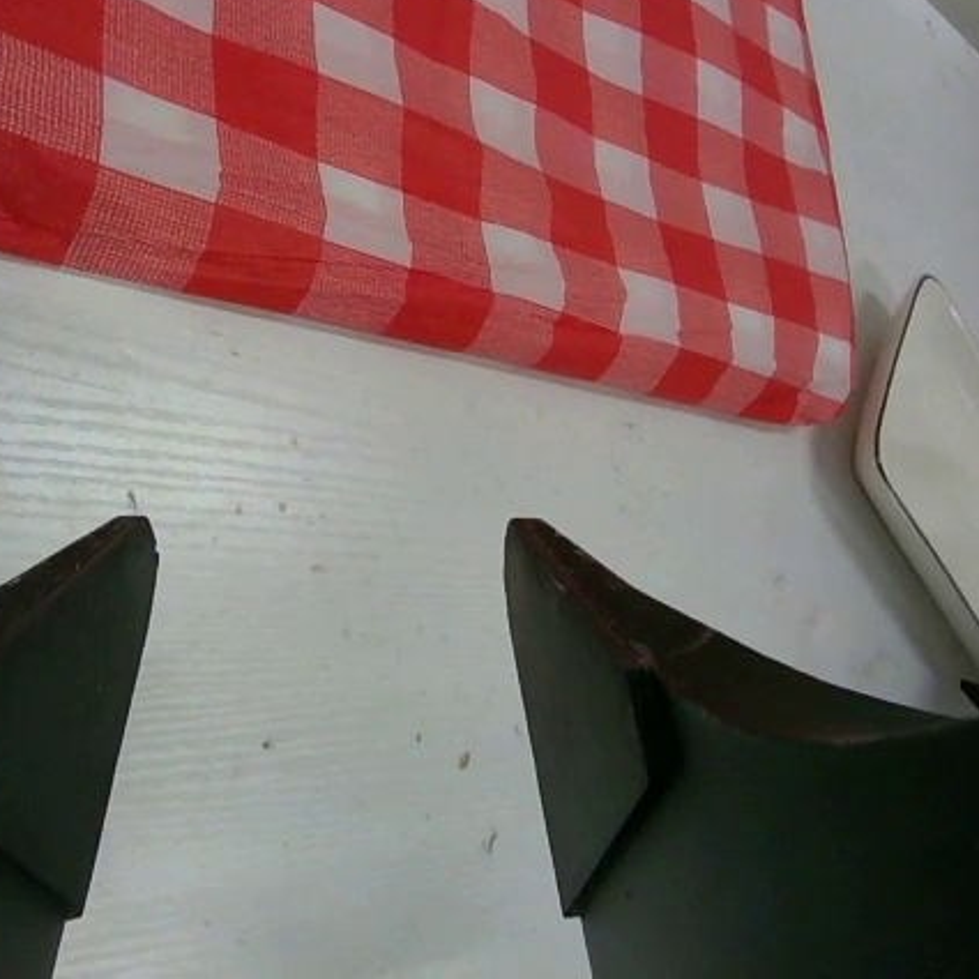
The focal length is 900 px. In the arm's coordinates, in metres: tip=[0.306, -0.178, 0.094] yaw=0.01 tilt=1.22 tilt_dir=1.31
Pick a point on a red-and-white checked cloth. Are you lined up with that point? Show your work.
Red-and-white checked cloth: pixel (496, 116)
Going straight down, the gripper lands at: (135, 579)
Error right in the image ≈ 0.112 m
Error up in the image ≈ 0.162 m
Image right, in the arm's axes = (cos(yaw), sin(yaw)) = (cos(0.01), sin(0.01)) = (1.000, 0.010)
Image up, in the arm's axes = (-sin(yaw), cos(yaw)) = (-0.010, 1.000)
Move = error right * image right + error up * image up = 0.112 * (1.000, 0.010) + 0.162 * (-0.010, 1.000) = (0.110, 0.163) m
Goal = tip + move = (0.306, -0.178) + (0.110, 0.163) = (0.416, -0.015) m
Distance to move = sqrt(0.110^2 + 0.163^2) = 0.197 m
Lined up (within 0.02 m)? 0.197 >= 0.02, so no
